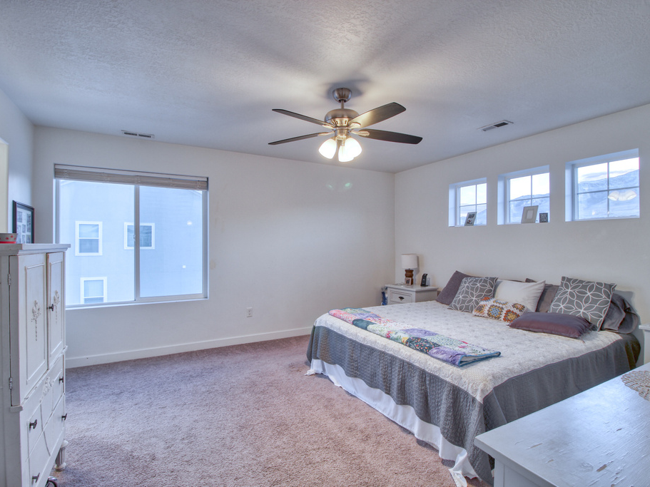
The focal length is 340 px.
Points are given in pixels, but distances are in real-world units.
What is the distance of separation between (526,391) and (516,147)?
9.12 feet

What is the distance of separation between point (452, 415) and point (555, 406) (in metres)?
0.95

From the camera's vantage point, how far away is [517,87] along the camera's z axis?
244cm

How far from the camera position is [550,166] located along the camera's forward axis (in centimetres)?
341

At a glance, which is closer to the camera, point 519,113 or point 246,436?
point 246,436

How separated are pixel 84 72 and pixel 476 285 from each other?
12.9ft

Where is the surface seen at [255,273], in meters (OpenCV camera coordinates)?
(-0.91, 0.39, 4.47)

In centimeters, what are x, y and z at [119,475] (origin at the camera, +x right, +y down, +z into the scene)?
(-114, 129, 193)

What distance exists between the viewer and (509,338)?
2.57 m

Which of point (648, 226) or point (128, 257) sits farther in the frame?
point (128, 257)

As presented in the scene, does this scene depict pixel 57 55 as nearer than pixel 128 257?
Yes

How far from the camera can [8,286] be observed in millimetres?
1310

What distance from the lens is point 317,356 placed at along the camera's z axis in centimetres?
333

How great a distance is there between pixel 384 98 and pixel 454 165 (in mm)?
2168

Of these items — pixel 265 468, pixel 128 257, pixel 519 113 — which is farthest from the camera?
pixel 128 257

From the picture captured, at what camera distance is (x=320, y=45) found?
6.41 ft

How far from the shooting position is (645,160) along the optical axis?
2.76m

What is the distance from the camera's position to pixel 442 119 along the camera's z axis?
308 centimetres

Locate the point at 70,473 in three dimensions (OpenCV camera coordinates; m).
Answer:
(-1.43, 1.29, 1.95)

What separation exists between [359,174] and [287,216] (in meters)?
1.35

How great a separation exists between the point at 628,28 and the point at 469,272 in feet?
9.67

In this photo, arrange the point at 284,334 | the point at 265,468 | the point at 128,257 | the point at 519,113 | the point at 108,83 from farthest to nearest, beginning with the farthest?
the point at 284,334
the point at 128,257
the point at 519,113
the point at 108,83
the point at 265,468

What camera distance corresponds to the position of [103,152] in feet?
12.1
